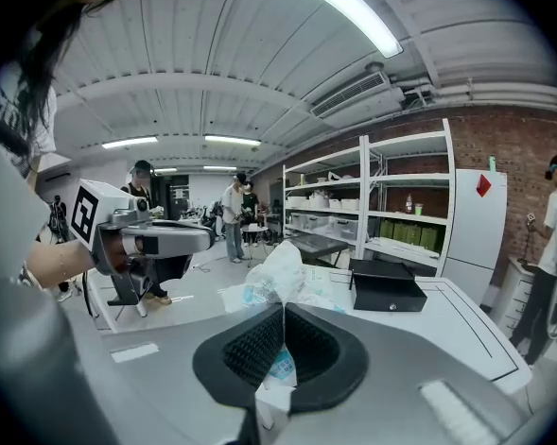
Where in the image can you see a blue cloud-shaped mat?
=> I'd need a view that shows the blue cloud-shaped mat, and this one doesn't.
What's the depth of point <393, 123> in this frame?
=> 1.64 metres
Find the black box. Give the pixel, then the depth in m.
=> <388, 284>, 0.46 metres
